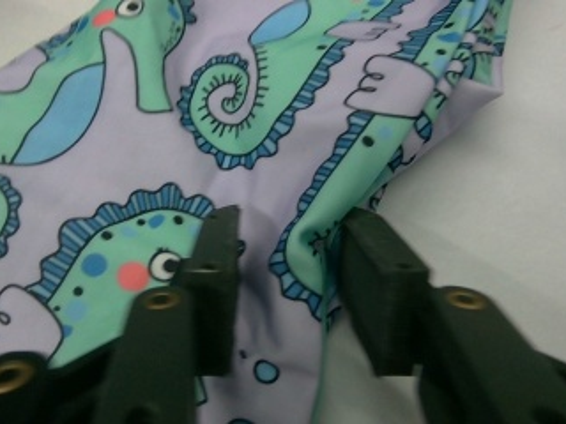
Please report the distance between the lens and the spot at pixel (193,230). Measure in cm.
Seen from the camera, the spot at pixel (193,230) lies at a depth of 9.6 centimetres.
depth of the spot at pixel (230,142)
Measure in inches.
Measured from the camera, the spot at pixel (230,142) is 4.0 inches away.
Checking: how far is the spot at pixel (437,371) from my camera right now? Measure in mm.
Along the camera's viewing axis, the spot at pixel (437,371) is 64 millimetres out.
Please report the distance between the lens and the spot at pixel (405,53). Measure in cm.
The range from the camera to the spot at pixel (405,53) is 10.1 centimetres.
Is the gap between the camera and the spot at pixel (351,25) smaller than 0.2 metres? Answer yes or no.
yes
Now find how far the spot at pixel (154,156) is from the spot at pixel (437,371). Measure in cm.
The direct distance between the spot at pixel (437,371) and the spot at pixel (154,156) works out to 8.8 centimetres.
